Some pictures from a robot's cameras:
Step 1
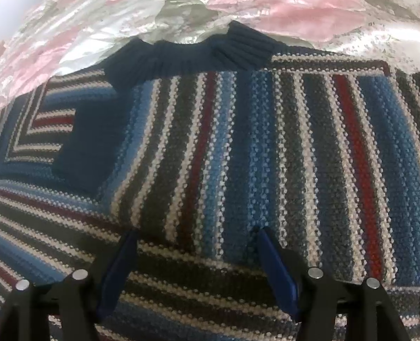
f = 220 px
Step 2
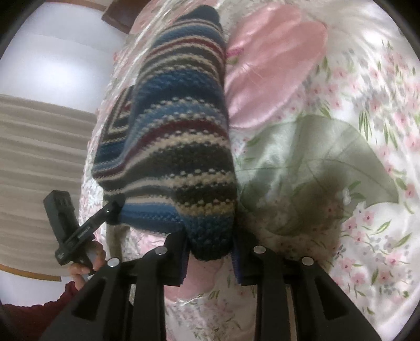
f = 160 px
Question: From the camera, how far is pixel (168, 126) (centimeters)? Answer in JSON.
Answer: {"answer_cm": 8.6}

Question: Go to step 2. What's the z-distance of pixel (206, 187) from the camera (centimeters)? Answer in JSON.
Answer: {"answer_cm": 8.6}

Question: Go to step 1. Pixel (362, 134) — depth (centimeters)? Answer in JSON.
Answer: {"answer_cm": 12.1}

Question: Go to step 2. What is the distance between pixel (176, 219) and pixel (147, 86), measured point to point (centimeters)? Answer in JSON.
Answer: {"answer_cm": 9.6}

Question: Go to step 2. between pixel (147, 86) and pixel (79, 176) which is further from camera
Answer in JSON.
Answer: {"answer": "pixel (79, 176)"}

